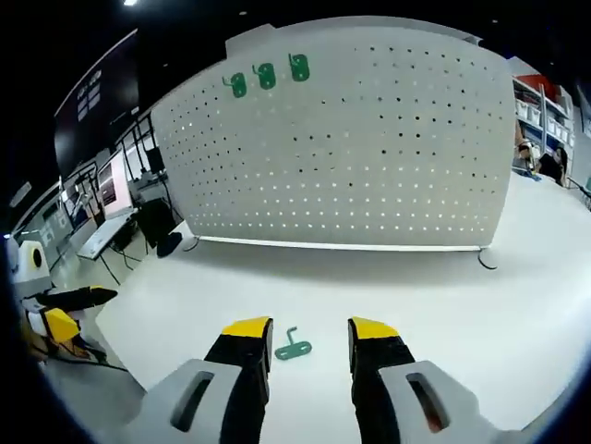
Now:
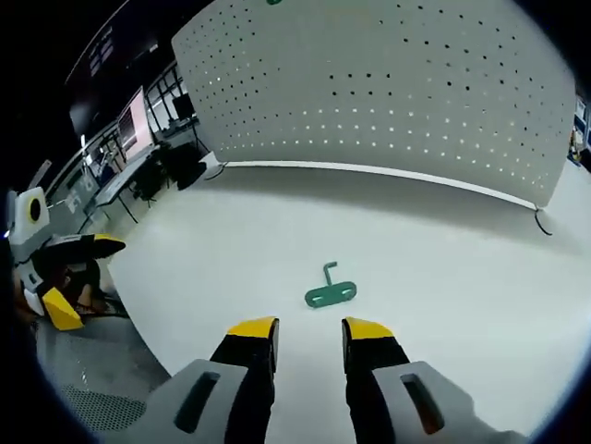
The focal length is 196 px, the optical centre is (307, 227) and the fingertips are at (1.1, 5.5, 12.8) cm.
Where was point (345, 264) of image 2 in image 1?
[302, 327]
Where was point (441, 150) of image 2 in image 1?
[395, 224]
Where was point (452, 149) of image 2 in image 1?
[405, 222]
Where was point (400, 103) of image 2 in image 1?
[357, 191]
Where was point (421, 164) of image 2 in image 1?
[376, 238]
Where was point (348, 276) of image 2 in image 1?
[305, 337]
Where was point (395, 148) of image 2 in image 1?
[353, 228]
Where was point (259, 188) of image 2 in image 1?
[230, 264]
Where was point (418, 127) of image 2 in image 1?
[373, 209]
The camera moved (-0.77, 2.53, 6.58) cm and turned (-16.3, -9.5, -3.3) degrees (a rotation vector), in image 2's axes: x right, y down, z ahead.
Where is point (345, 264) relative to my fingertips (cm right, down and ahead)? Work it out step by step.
In image 1: (302, 327)
Lens distortion: too large to triangulate
Estimated depth: about 19.2 cm
Right of the camera: about 3.9 cm
Down from the camera: about 3.8 cm
Offset = (right, down, depth) - fingertips = (3.9, 3.8, 19.2) - (1.1, 5.5, 12.8) = (2.8, -1.7, 6.4) cm
Between the fingers? no
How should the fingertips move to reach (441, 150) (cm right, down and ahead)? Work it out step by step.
In image 1: (395, 224)
Lens distortion: too large to triangulate
Estimated depth: about 20.7 cm
Right of the camera: about 18.6 cm
Down from the camera: about -10.6 cm
Offset = (right, down, depth) - fingertips = (18.6, -10.6, 20.7) - (1.1, 5.5, 12.8) = (17.5, -16.1, 7.9) cm
Between the fingers? no
